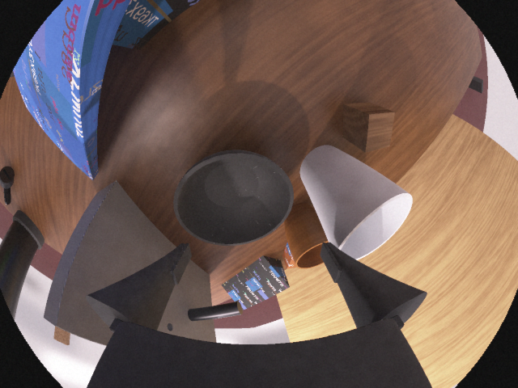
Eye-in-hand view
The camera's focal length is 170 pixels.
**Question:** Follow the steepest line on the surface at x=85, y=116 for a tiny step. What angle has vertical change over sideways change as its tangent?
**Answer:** 90 degrees.

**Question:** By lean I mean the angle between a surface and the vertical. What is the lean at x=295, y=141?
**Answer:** 90 degrees.

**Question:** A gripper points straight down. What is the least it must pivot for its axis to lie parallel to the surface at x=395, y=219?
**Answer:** 7 degrees.

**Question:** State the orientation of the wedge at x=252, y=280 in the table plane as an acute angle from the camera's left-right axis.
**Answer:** 49 degrees.

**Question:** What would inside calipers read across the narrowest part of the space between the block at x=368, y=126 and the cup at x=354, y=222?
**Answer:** 0.009 m.

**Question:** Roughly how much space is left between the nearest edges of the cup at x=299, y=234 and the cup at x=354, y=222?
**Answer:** 0.008 m.

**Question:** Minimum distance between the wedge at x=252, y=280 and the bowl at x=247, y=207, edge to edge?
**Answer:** 0.095 m.

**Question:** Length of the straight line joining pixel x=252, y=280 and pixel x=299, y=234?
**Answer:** 0.149 m.

